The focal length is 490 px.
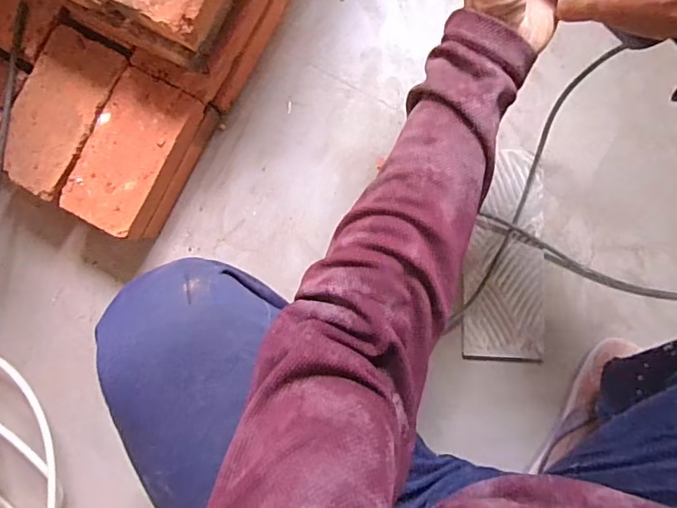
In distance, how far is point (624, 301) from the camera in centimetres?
65.0

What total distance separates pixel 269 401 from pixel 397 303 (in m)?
0.11

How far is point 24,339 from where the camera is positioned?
2.079 feet

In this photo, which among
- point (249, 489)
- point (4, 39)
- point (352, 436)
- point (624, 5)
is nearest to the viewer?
point (249, 489)

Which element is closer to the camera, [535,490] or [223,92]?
[535,490]

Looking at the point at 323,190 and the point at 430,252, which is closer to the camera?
the point at 430,252

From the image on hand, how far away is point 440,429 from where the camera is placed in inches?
26.17

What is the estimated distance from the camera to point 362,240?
0.33 metres

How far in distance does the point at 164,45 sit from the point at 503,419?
1.990 feet

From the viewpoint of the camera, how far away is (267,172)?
2.115 ft

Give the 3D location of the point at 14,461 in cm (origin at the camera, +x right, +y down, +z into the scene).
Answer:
(-43.0, 27.3, 63.3)

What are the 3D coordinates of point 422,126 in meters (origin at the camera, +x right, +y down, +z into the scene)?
(0.056, -0.088, 0.339)

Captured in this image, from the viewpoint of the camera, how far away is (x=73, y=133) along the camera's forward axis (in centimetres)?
55.5

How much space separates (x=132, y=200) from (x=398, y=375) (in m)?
0.39

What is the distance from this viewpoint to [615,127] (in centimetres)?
62.9

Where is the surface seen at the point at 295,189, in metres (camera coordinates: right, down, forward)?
(-0.059, -0.087, 0.644)

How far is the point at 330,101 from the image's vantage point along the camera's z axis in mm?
643

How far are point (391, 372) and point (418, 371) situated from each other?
0.126 ft

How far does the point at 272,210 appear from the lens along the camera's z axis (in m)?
0.65

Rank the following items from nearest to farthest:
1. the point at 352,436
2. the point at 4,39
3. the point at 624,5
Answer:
the point at 352,436, the point at 624,5, the point at 4,39

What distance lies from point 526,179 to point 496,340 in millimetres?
202

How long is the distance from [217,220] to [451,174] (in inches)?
15.38

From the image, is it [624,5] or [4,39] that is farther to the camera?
[4,39]
